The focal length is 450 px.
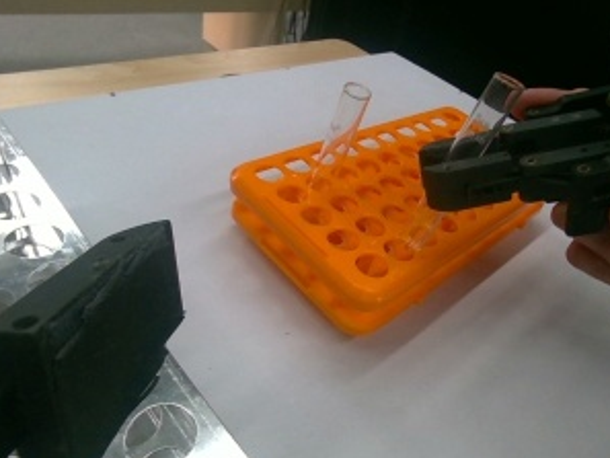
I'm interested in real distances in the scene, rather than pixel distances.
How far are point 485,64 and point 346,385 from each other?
1185 millimetres

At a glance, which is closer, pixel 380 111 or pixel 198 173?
pixel 198 173

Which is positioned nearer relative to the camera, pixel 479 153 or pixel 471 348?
pixel 479 153

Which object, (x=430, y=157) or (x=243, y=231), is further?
(x=243, y=231)

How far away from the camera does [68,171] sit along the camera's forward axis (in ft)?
1.05

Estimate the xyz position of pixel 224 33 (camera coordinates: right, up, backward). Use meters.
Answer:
(-0.376, 0.931, -2.156)

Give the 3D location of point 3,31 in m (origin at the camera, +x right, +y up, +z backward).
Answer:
(-1.273, 0.839, -2.008)

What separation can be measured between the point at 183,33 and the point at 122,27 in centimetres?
28.7

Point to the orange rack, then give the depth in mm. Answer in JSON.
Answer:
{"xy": [368, 237], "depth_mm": 244}

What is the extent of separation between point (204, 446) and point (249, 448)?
79 millimetres

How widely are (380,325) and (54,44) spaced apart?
2248 millimetres

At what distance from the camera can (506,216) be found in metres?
0.29

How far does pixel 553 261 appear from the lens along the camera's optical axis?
33.5 centimetres

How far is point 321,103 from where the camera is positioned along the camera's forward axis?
1.539 ft

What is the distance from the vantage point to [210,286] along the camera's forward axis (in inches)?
10.41

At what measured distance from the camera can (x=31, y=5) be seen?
4.566ft

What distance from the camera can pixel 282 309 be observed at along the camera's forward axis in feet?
0.85

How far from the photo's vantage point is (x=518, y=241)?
1.140ft
